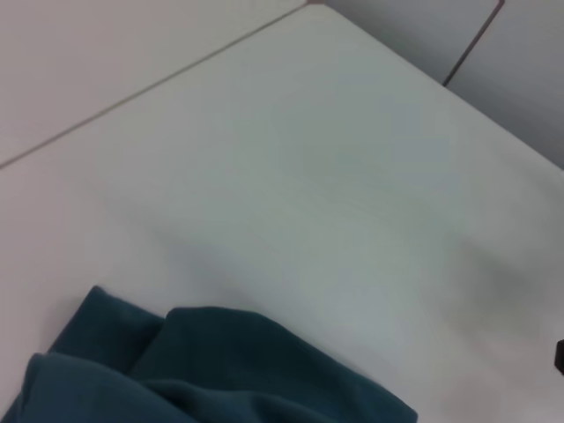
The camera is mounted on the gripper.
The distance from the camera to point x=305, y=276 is 42 centimeters.
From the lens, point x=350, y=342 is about 40 centimeters away.
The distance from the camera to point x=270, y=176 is 48 centimeters.
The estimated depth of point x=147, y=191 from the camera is 42 centimeters.
